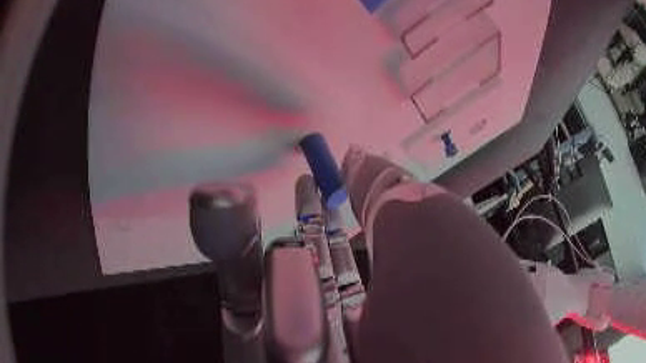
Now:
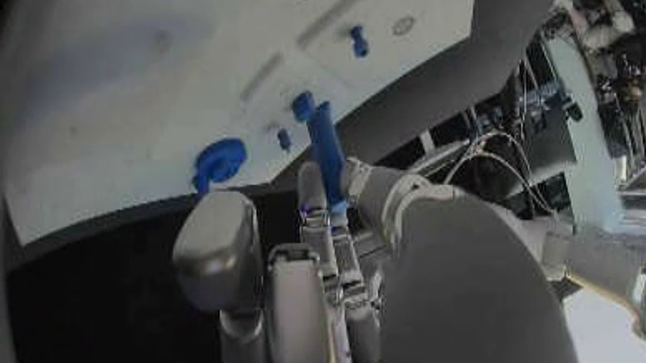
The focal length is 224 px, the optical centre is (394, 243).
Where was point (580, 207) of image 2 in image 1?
[619, 252]
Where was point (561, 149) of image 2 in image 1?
[597, 193]
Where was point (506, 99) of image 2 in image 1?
[545, 158]
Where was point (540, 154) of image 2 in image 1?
[577, 202]
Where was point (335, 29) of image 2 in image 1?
[431, 135]
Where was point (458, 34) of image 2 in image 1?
[512, 121]
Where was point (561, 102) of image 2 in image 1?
[594, 148]
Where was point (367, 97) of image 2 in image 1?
[436, 177]
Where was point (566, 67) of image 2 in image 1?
[595, 111]
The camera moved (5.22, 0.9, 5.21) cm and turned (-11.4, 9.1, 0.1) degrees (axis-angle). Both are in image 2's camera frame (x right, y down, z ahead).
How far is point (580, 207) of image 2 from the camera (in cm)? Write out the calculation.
Match in image 1: (619, 252)
Lens distortion: too large to triangulate
Depth ≈ 243.8 cm
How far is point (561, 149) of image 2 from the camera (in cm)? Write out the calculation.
Match in image 1: (597, 193)
Lens distortion: too large to triangulate
Depth ≈ 122.6 cm
